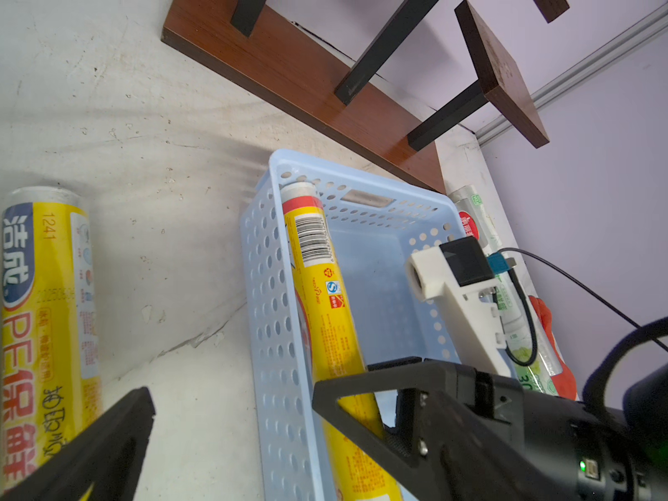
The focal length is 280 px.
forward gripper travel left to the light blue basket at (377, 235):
27.0 cm
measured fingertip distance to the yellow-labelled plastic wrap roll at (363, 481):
9.9 cm
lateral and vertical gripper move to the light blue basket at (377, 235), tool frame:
right: 11.1 cm and down: 6.4 cm
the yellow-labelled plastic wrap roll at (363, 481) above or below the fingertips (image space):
below
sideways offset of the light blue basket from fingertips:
right: 11.1 cm
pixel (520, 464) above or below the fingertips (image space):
below
